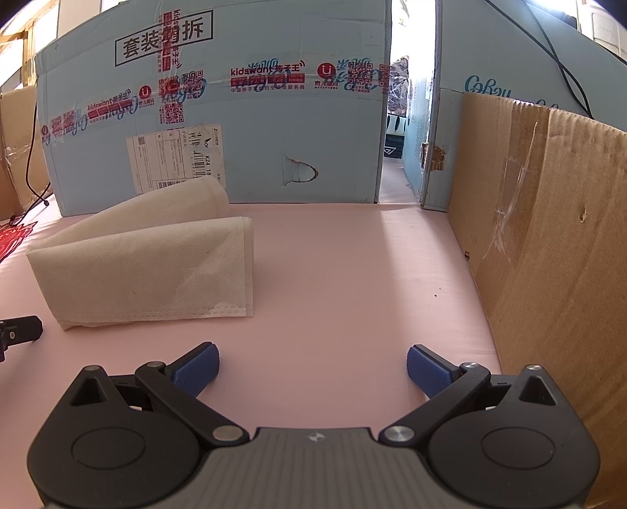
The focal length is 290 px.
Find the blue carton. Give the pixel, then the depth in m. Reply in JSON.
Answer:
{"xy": [220, 129], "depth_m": 0.271}

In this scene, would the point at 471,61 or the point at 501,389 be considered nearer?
the point at 501,389

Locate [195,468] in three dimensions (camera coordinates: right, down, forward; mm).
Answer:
(-23, 36, 44)

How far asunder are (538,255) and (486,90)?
0.722 feet

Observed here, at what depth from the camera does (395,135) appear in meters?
0.442

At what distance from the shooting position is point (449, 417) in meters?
0.062

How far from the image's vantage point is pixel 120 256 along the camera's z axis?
0.499 feet

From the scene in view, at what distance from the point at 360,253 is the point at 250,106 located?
0.186 meters

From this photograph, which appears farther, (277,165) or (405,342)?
(277,165)

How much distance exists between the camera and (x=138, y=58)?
0.699ft

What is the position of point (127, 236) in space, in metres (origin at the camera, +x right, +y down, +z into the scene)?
(-0.117, -0.026, 0.155)

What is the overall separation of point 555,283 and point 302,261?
0.175 meters

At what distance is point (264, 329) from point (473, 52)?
32.0 centimetres

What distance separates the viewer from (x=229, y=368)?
14.9 centimetres

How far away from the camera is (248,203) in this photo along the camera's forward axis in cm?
32.0

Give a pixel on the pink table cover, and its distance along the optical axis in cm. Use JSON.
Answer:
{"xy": [333, 294], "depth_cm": 19.8}

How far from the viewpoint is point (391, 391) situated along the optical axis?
0.138 m

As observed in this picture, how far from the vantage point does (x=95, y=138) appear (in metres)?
0.265

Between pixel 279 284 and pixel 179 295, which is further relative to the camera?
pixel 279 284
